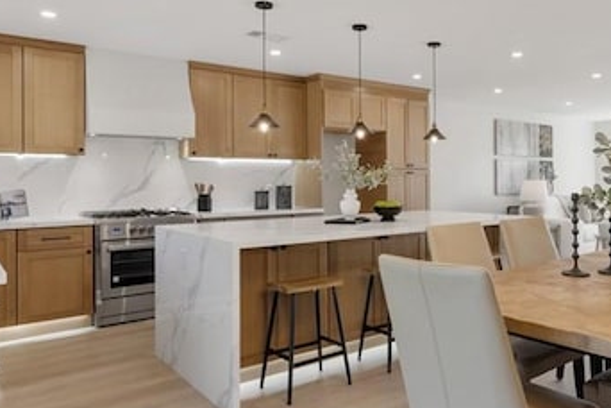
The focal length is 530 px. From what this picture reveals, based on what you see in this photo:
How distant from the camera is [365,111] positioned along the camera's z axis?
6.08m

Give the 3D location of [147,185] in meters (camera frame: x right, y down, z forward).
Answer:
(-1.53, -0.20, 5.54)

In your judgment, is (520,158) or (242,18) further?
(520,158)

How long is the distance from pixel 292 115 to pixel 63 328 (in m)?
3.00

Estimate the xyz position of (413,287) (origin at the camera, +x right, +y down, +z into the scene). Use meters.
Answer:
(0.31, 0.24, 1.50)

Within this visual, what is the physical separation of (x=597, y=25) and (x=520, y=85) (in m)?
2.58

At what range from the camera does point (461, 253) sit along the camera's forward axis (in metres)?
2.65

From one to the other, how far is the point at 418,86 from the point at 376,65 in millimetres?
1352

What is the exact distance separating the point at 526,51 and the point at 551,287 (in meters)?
3.33

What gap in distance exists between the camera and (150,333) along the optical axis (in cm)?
449

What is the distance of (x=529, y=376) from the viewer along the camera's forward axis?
2.14m

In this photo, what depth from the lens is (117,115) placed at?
502 centimetres

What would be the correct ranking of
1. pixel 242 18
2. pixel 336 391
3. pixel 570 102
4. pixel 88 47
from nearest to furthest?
pixel 336 391 → pixel 242 18 → pixel 88 47 → pixel 570 102

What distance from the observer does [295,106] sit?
6035 millimetres

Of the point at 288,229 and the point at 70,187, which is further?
the point at 70,187

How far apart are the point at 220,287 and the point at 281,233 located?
0.49 m

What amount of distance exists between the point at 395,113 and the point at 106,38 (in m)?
3.26

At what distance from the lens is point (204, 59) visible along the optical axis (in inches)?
210

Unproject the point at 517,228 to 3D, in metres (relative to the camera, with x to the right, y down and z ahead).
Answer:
(1.23, 0.14, 2.92)

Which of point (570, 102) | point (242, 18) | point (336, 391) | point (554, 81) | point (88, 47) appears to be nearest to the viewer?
point (336, 391)

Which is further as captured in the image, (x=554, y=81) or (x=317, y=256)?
(x=554, y=81)

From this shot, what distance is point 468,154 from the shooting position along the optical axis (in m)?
8.10

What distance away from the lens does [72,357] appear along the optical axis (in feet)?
13.1
